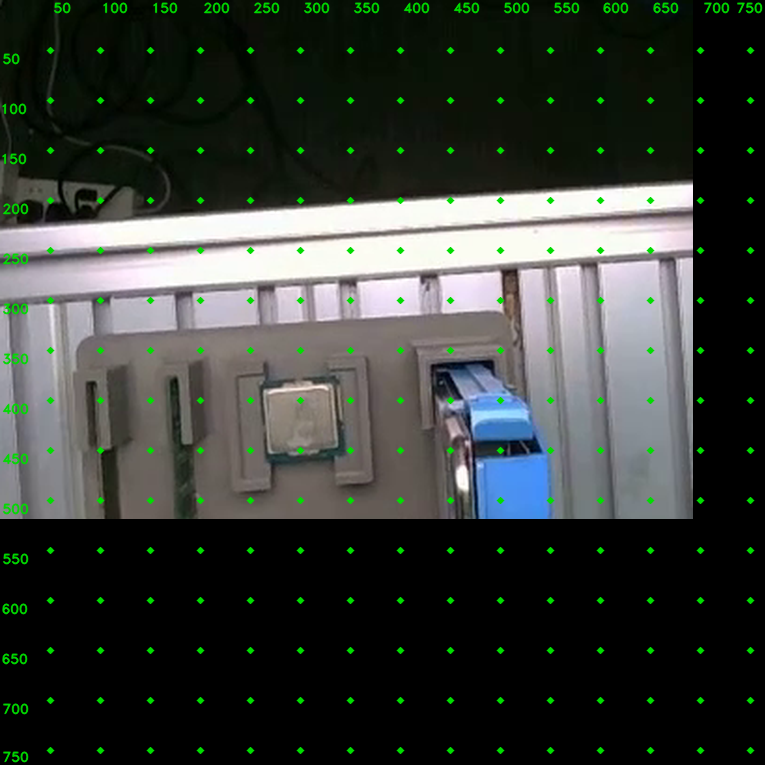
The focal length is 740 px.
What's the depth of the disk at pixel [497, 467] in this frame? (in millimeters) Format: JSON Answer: {"answer_mm": 201}
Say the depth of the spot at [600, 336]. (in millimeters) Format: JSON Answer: {"answer_mm": 356}
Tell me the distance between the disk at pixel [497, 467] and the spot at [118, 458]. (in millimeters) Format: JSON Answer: {"answer_mm": 222}
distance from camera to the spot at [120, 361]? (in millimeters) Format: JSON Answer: {"answer_mm": 363}
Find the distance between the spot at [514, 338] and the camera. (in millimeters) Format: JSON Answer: {"answer_mm": 364}
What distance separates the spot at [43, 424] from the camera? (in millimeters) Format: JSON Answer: {"answer_mm": 374}
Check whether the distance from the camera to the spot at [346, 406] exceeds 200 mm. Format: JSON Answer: {"answer": true}
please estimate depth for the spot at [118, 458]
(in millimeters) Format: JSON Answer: {"answer_mm": 362}
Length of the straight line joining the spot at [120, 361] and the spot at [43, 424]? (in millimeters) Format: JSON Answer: {"answer_mm": 51}
